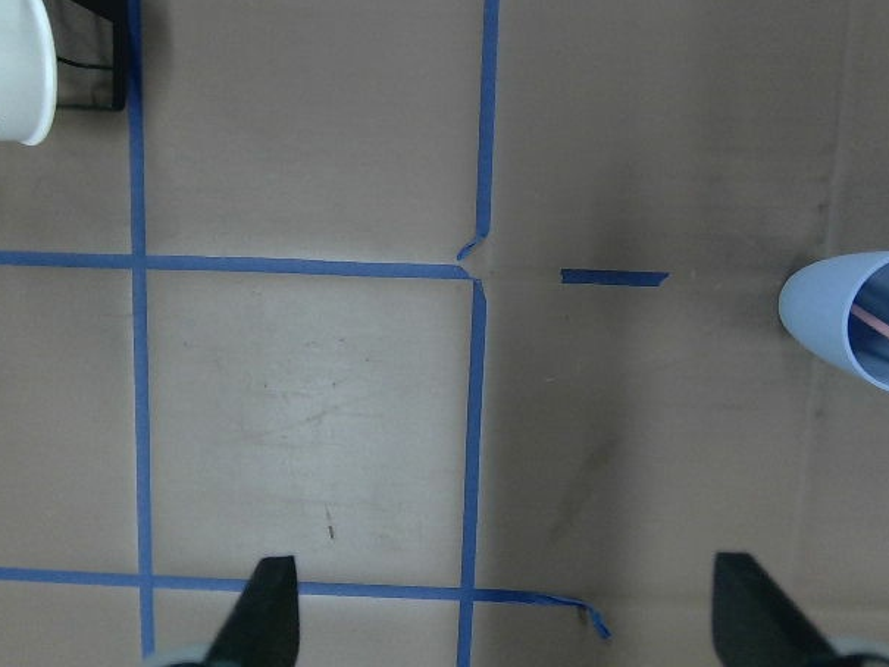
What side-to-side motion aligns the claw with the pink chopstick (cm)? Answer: Right: 25.9 cm.
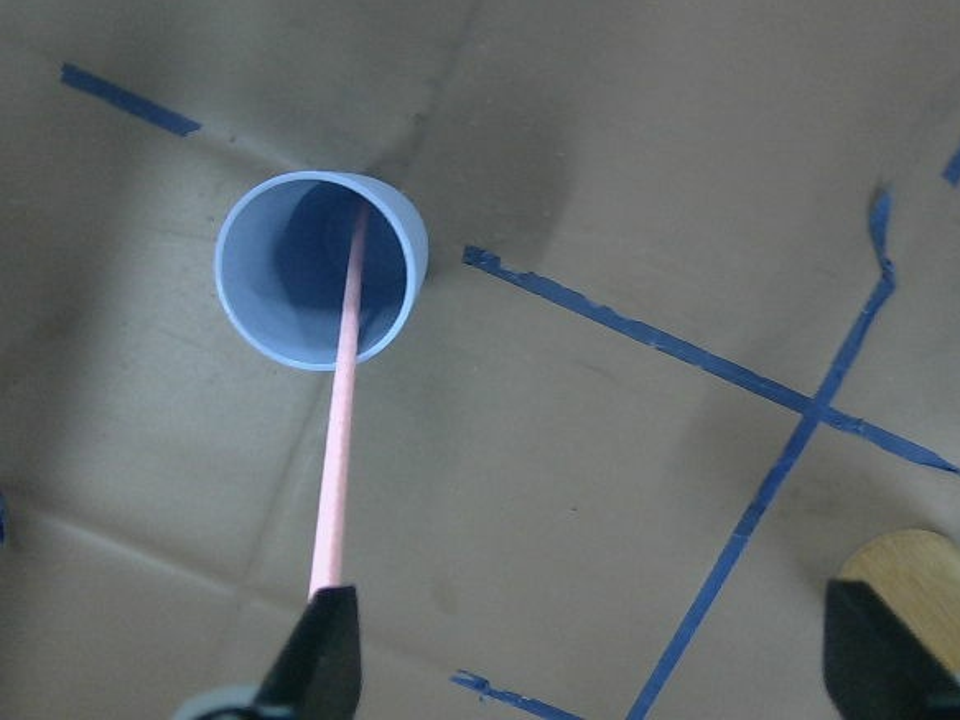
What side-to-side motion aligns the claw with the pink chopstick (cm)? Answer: Left: 8.1 cm.
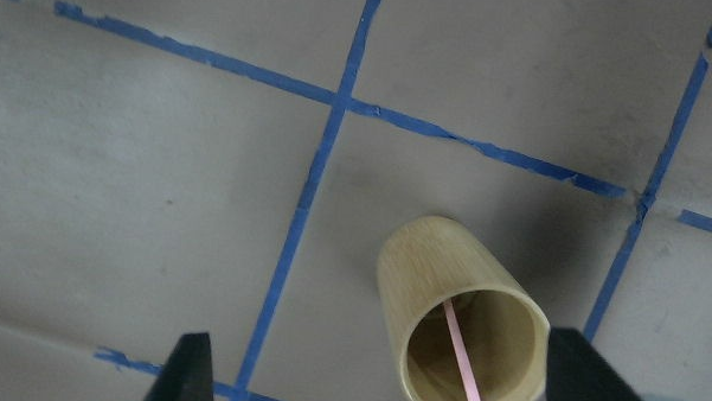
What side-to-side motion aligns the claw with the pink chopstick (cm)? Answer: Right: 6.1 cm.
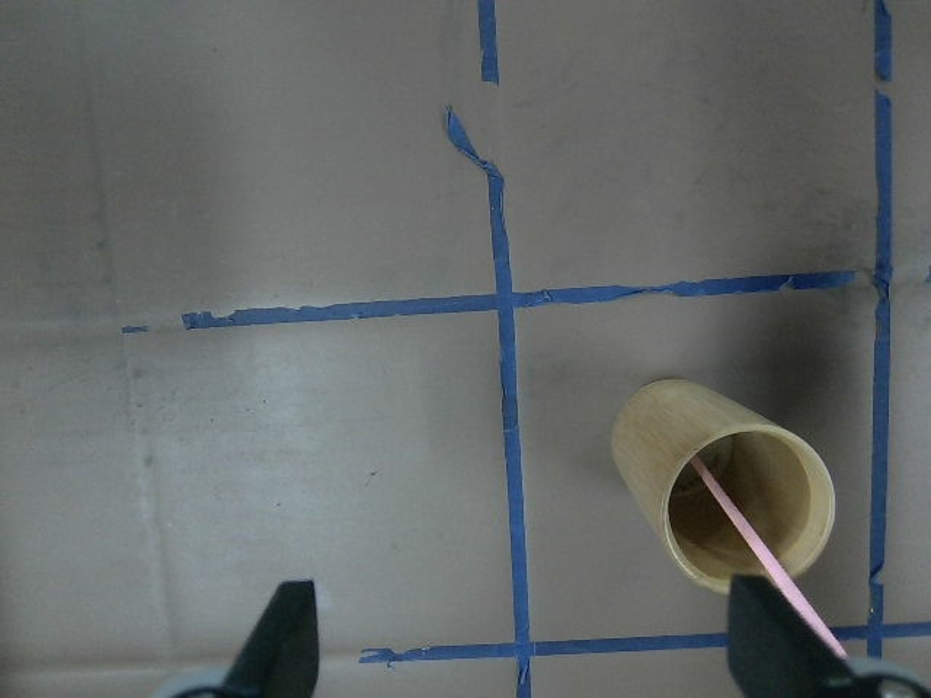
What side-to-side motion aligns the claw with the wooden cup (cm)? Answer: Right: 15.2 cm.
